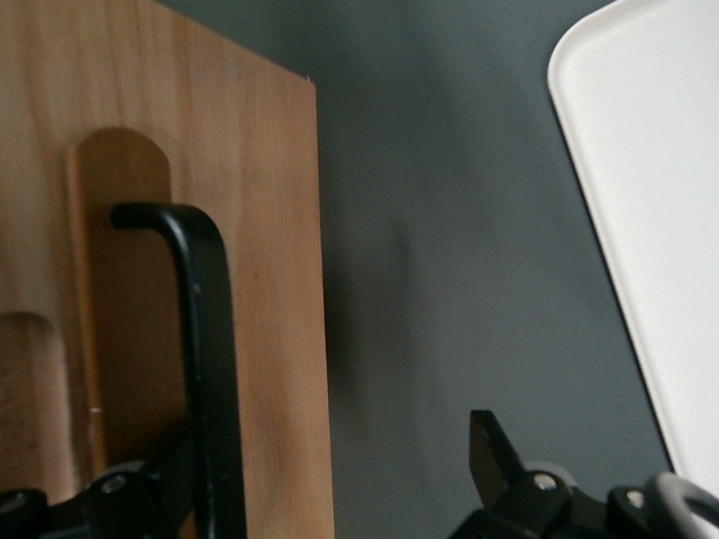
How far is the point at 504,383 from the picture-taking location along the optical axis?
0.344 metres

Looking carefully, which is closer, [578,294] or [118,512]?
[118,512]

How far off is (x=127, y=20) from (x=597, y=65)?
28.9 cm

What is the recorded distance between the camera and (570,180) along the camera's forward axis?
1.012 feet

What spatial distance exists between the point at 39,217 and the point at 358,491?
0.390 meters

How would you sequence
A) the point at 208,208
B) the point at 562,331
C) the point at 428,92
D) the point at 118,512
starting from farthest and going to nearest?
the point at 428,92 > the point at 562,331 > the point at 208,208 > the point at 118,512

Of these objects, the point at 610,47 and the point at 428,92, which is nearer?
the point at 610,47

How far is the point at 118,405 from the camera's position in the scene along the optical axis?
12.7 centimetres

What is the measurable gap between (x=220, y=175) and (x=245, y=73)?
48 millimetres

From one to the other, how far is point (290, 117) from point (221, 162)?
2.07 inches

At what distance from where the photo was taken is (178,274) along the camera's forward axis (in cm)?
11.8

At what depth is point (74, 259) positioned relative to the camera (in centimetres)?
12.1

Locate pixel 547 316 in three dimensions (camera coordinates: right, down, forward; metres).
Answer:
(0.138, 0.035, 0.325)

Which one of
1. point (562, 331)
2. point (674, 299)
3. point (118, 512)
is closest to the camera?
point (118, 512)

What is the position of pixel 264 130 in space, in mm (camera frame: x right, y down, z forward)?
(-45, -62, 192)

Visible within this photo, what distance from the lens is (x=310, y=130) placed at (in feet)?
0.726

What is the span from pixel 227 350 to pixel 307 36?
35.8cm

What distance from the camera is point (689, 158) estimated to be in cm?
27.6

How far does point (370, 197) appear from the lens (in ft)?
1.254

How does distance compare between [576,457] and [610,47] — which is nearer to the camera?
[610,47]

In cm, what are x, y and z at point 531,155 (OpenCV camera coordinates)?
(12.4, -8.5, 31.9)

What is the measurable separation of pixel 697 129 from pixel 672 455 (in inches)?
8.61

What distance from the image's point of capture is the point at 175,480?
4.40 inches
